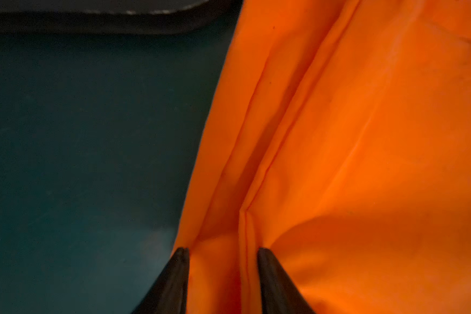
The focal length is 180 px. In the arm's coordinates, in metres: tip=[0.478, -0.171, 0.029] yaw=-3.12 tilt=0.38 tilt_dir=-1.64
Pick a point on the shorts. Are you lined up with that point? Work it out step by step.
Shorts: pixel (359, 140)
Spot straight below the gripper: (223, 243)
Gap right in the picture: about 0.071 m
Gap up in the picture: about 0.058 m
Picture right, in the arm's axes = (cos(yaw), sin(yaw)) = (cos(-3.12), sin(-3.12)) = (-1.000, -0.022)
Picture up, in the arm's axes = (-sin(yaw), cos(yaw)) = (0.022, -1.000)
Move = gap right * picture right + gap up * picture up = 0.071 * (-1.000, -0.022) + 0.058 * (0.022, -1.000) = (-0.070, -0.060) m
Target = tip + move = (0.478, -0.171) + (-0.070, -0.060) = (0.408, -0.231) m
Length of the move = sqrt((-0.070)^2 + (-0.060)^2) = 0.092 m
Lined up (within 0.02 m)? 0.092 >= 0.02, so no
